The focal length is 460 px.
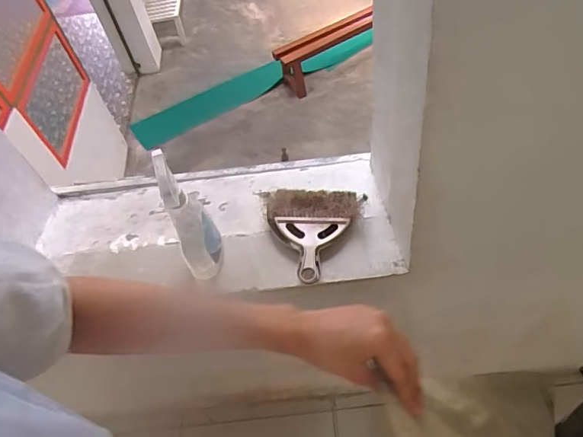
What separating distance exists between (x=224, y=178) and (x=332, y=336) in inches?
23.71

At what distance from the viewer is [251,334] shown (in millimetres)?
398

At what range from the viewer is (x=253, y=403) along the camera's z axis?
123.0 cm

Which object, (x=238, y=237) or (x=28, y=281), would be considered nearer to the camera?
(x=28, y=281)

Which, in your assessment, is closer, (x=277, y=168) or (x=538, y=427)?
(x=538, y=427)

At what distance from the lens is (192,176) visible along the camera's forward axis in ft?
3.126

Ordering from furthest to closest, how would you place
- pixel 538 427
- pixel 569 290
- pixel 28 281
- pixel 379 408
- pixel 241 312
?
1. pixel 379 408
2. pixel 569 290
3. pixel 538 427
4. pixel 241 312
5. pixel 28 281

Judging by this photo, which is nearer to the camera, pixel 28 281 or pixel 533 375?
pixel 28 281

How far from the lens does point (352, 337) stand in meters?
0.386

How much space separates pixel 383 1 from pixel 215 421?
107.4 centimetres

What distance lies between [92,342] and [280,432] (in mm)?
964

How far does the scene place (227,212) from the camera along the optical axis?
0.886m

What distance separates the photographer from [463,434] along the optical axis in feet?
1.459

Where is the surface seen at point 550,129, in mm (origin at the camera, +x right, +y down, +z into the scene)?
(371, -127, 633)

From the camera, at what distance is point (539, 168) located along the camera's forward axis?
0.674m

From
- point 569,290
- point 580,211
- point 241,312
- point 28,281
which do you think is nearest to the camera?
point 28,281

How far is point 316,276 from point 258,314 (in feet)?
1.177

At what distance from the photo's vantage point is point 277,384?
1138 mm

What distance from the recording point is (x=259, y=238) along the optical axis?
828mm

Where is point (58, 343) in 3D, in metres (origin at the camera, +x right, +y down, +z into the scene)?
(-0.153, 0.082, 0.310)

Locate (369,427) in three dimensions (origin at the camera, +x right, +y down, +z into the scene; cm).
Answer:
(20.4, 54.1, 117.2)

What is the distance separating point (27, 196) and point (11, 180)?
40 millimetres

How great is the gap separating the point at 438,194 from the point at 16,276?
57.2 centimetres
